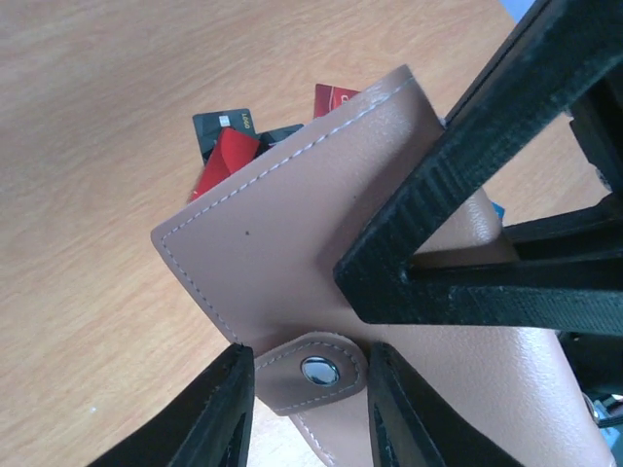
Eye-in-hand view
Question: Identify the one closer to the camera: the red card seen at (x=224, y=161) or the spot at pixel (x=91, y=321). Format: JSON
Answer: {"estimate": "spot at pixel (x=91, y=321)"}

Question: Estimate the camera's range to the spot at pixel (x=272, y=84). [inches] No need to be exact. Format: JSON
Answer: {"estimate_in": 15}

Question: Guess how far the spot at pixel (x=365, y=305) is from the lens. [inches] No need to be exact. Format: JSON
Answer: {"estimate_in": 3}

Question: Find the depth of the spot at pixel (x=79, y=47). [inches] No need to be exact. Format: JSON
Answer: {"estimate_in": 13}

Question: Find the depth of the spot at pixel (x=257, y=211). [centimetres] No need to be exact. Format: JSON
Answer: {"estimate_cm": 8}

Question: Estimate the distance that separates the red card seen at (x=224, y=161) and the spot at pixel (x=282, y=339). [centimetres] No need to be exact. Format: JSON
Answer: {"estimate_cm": 28}

